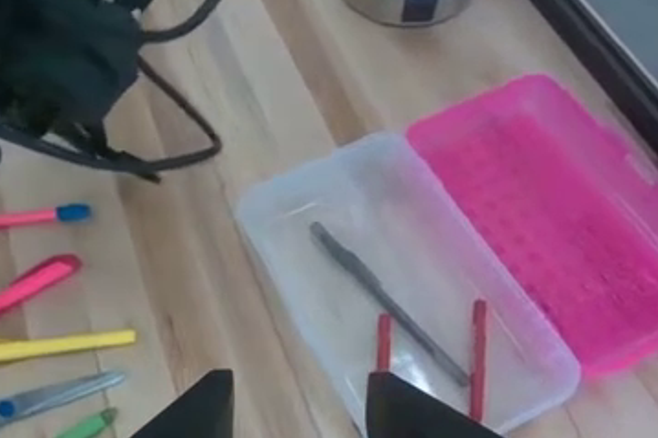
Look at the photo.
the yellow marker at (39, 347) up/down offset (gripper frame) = down by 12.0 centimetres
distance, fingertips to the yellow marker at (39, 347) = 33.0 centimetres
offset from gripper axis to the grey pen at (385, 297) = right by 8.4 centimetres / down by 9.0 centimetres
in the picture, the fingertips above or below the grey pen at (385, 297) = below
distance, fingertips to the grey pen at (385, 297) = 31.0 centimetres
